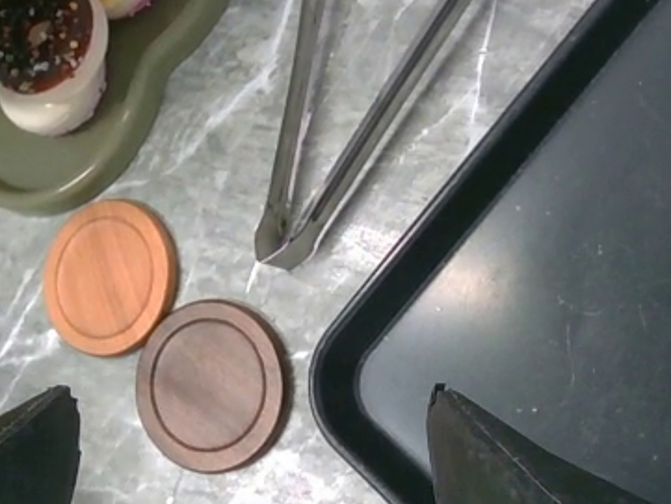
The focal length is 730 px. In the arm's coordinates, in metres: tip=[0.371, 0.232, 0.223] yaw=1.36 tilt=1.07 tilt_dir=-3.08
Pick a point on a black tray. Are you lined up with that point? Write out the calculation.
Black tray: pixel (629, 278)
Where the gripper would land, going straight down: (469, 412)
Error right in the image ≈ 0.069 m
Error up in the image ≈ 0.056 m
Image right, in the arm's axes = (cos(yaw), sin(yaw)) = (cos(1.36), sin(1.36)) = (0.209, 0.978)
Image up, in the arm's axes = (-sin(yaw), cos(yaw)) = (-0.978, 0.209)
Move = error right · image right + error up · image up = 0.069 · (0.209, 0.978) + 0.056 · (-0.978, 0.209) = (-0.040, 0.079) m
Target = tip + move = (0.371, 0.232) + (-0.040, 0.079) = (0.331, 0.311) m
Length of the move = √((-0.040)² + 0.079²) = 0.089 m
Lined up (within 0.02 m)? 0.089 ≥ 0.02, so no
